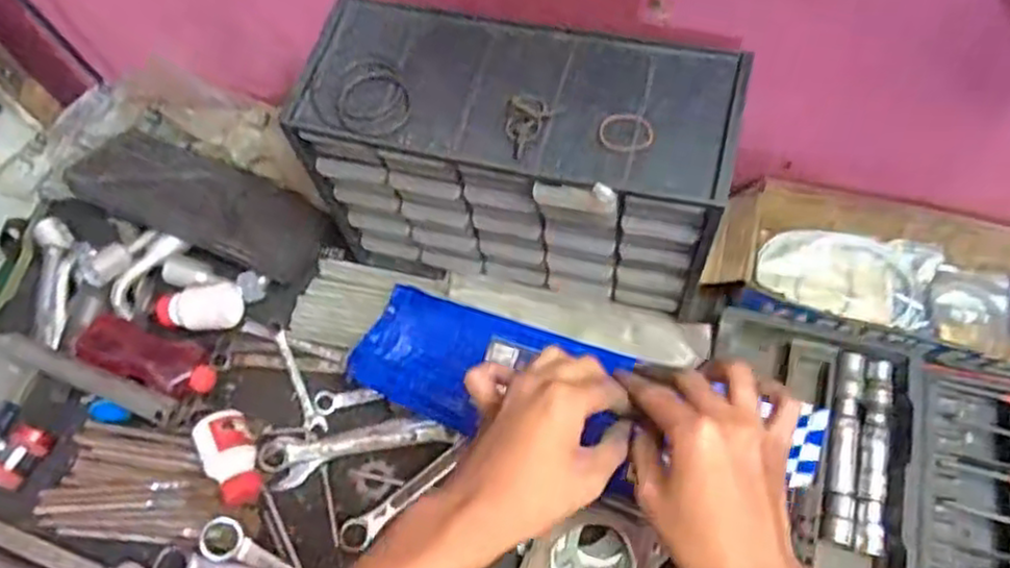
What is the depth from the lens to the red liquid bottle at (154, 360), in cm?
62.8
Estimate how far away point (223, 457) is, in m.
0.556
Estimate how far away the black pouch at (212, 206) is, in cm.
66.2
